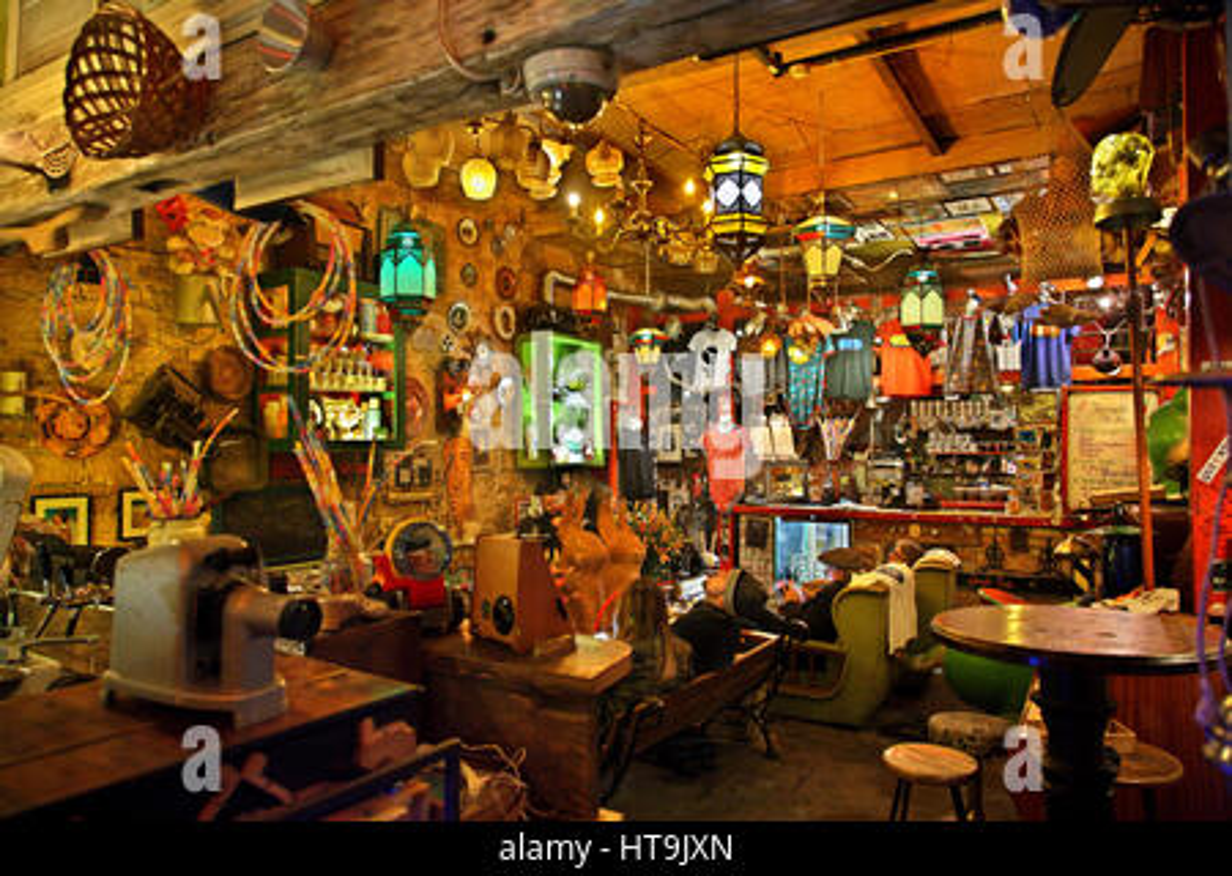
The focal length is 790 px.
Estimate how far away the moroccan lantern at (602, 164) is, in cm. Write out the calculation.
Endpoints: (604, 139), (604, 189)
Real size ~ 26.5 cm
Size in pixels = 189 - 139 = 50 px
Distance from the camera = focal length * real size / size in pixels = 790 * 26.5 / 50 = 418.7 cm
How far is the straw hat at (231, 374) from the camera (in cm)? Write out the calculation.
Endpoints: (228, 344), (228, 402)
Real size ~ 34.4 cm
Size in pixels = 402 - 344 = 58 px
Distance from the camera = focal length * real size / size in pixels = 790 * 34.4 / 58 = 468.6 cm
